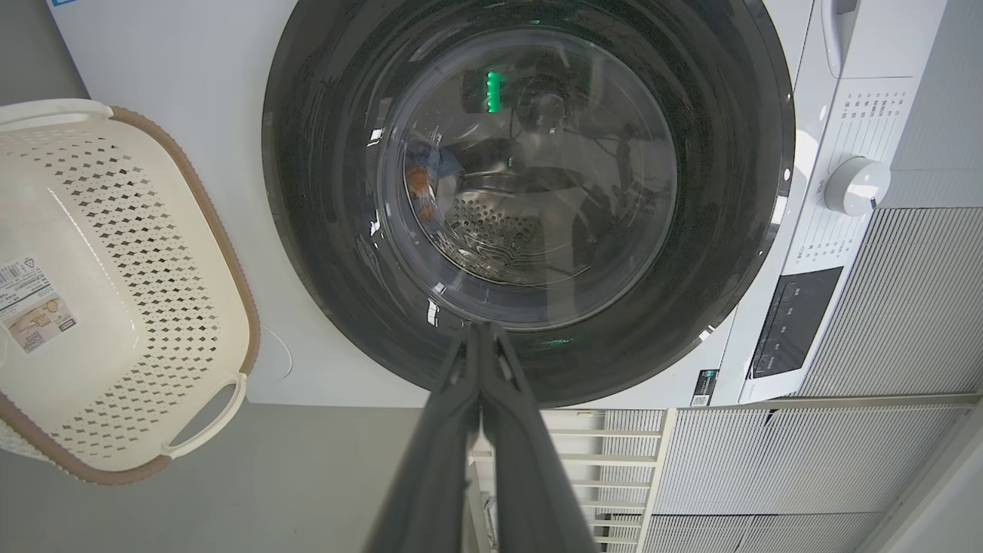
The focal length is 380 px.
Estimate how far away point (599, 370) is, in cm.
39.5
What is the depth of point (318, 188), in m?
0.343
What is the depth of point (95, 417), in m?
0.345
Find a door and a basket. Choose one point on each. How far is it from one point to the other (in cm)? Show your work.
Door: pixel (322, 230), depth ≈ 36.0 cm
Basket: pixel (115, 307), depth ≈ 40.2 cm
Difference in the image plane ≈ 26.6 cm
Depth difference = 40.2 − 36.0 = 4.2 cm
Straight-line distance = √(difference in the image plane² + depth difference²) = √(26.6² + 4.2²) = 26.9 cm
